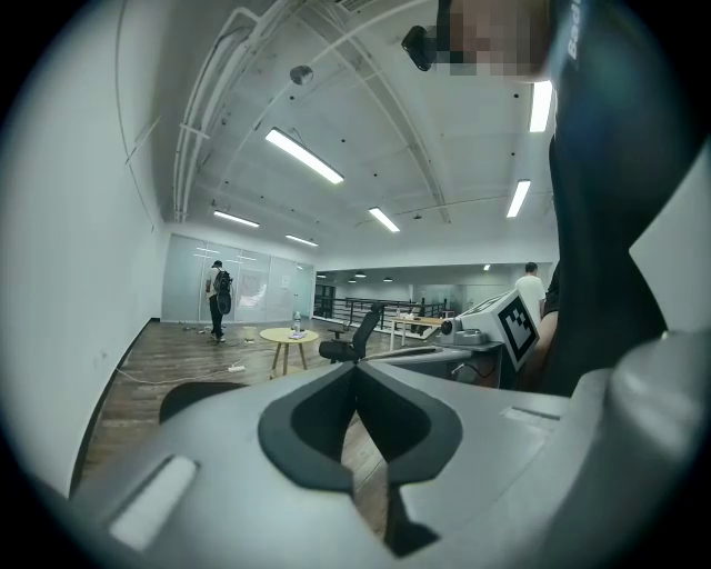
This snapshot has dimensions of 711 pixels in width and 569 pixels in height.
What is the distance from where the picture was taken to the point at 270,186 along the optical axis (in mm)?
3330

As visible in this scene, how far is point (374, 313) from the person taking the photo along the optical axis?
2.078 metres

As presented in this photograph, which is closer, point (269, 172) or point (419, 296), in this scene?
point (269, 172)

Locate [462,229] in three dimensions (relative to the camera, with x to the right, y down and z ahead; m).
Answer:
(2.914, -1.367, 3.953)

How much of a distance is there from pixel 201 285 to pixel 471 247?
277.07 inches

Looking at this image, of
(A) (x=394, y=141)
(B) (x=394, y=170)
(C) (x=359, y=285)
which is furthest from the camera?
(C) (x=359, y=285)

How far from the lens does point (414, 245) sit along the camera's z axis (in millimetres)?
4532

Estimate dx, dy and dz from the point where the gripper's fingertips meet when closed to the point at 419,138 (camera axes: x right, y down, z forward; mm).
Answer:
(883, -1992, 1692)

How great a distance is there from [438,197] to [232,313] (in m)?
5.693

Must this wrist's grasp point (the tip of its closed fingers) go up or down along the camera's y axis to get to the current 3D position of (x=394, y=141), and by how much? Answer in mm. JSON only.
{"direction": "up", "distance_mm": 2144}

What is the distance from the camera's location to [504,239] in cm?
342.6

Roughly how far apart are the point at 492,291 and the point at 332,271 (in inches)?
194.48

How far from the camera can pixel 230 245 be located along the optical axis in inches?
156.48

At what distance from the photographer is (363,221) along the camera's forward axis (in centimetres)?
471.4

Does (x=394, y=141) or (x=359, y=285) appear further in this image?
(x=359, y=285)

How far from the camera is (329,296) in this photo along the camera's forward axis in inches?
210.86

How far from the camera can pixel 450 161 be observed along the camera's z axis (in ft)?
7.081

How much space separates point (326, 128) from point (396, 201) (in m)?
2.197

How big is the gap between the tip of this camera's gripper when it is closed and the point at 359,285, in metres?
5.267

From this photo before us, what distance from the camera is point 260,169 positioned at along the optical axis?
2.778 meters

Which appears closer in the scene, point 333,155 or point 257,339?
point 333,155

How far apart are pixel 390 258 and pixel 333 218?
2.017m

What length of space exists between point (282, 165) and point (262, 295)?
3.528m

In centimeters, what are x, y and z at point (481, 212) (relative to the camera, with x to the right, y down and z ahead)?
(303.7, -161.1, 328.4)

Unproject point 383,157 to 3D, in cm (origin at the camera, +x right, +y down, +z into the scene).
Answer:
(49.9, -206.0, 242.2)

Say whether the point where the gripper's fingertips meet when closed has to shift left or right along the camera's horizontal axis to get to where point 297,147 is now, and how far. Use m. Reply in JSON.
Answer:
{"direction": "left", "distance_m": 0.629}

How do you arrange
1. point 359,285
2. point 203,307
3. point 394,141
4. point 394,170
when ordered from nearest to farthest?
1. point 394,141
2. point 394,170
3. point 203,307
4. point 359,285
